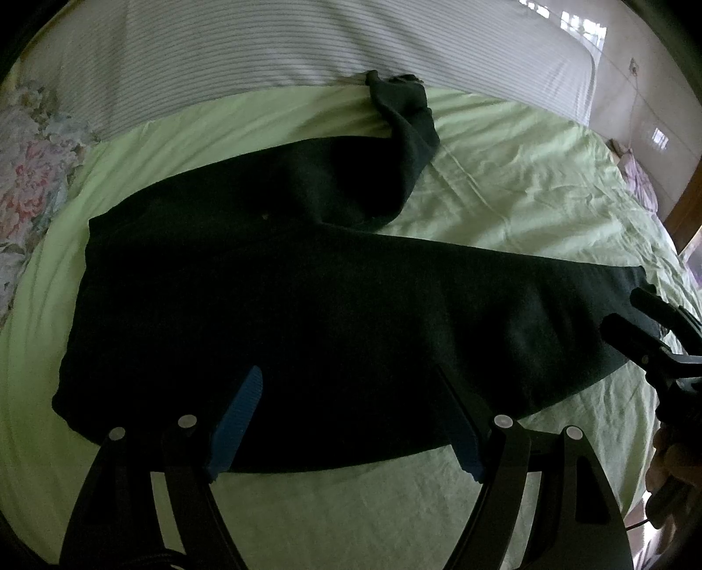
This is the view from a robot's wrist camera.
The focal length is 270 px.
Question: How far is the surface at (410, 229) from where the picture was taken (mm)?
Answer: roughly 256 millimeters

Question: How far is the surface at (156, 145) from where the picture was taken (mm)?
Answer: roughly 270 millimeters

Question: How far is the surface at (329, 334) from where the picture was taken (mm)?
Answer: roughly 176 millimeters

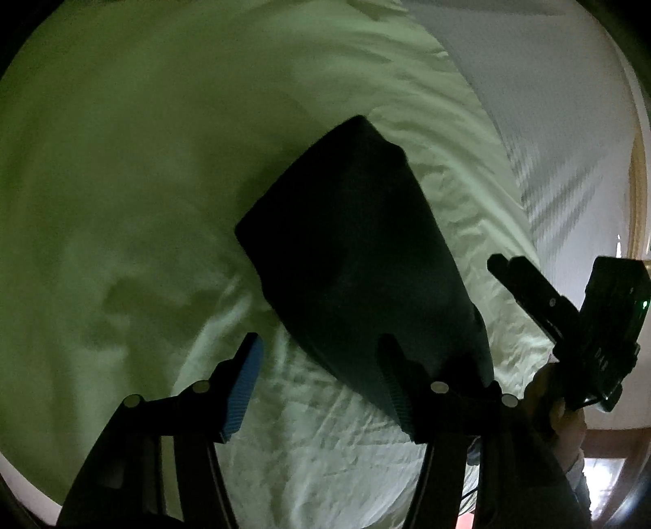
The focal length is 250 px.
Question: How far is the surface at (355, 62) from where the picture was taken (mm)?
Answer: roughly 165 millimeters

Question: How far is the surface at (418, 376) from where the picture was taken (mm)?
Answer: roughly 82 millimeters

Question: How far is the surface at (510, 303) from where the picture was taken (mm)?
Answer: roughly 361 millimeters

